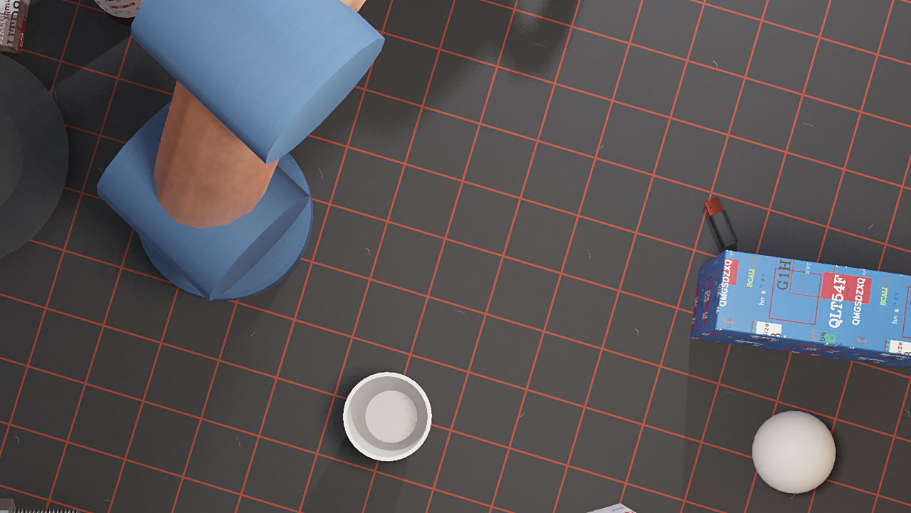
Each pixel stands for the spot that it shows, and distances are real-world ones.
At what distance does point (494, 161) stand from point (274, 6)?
1.693 ft

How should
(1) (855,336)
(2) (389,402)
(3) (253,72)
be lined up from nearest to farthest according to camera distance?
1. (3) (253,72)
2. (1) (855,336)
3. (2) (389,402)

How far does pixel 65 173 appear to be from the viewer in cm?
184.7

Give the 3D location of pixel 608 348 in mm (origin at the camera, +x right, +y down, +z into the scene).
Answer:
(126, 76, 1847)

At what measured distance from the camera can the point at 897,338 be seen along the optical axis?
1.647 m

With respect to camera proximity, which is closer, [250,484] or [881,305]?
[881,305]

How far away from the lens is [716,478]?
1.839 meters

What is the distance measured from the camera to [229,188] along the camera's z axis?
1.562 metres

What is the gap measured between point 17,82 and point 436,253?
37.6 centimetres

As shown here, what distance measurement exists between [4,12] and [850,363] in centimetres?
75.4

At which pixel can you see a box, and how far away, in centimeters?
(804,308), 164.9 centimeters

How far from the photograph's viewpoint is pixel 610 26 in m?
1.867

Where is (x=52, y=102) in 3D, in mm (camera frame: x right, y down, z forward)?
(-334, -127, 1851)

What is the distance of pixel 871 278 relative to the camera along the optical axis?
1650mm

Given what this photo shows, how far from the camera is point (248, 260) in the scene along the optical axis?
169.2 centimetres

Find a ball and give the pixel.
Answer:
(793, 452)

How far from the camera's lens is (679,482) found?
1.839 m

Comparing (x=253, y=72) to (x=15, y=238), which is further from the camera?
(x=15, y=238)

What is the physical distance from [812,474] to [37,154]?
0.686 meters
